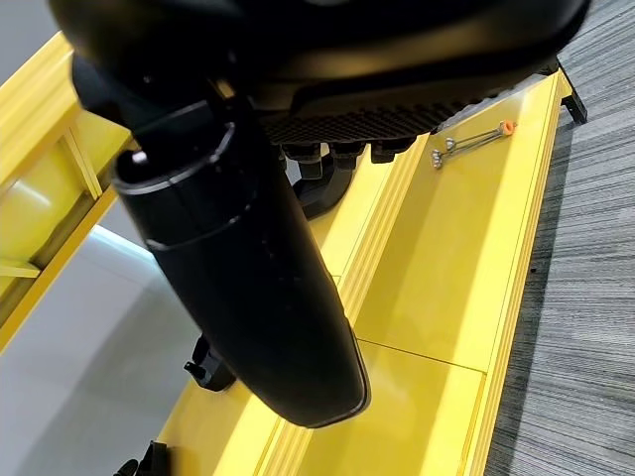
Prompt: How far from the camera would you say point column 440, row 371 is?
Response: 55.8 centimetres

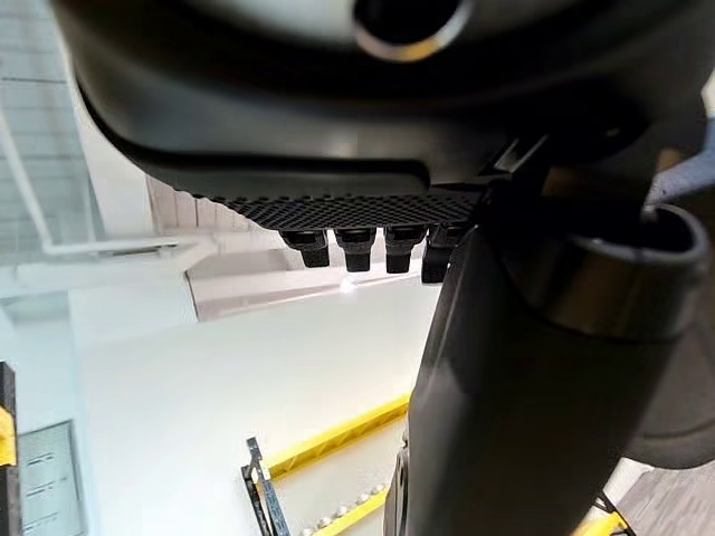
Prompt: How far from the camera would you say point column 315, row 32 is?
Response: 4.3 centimetres

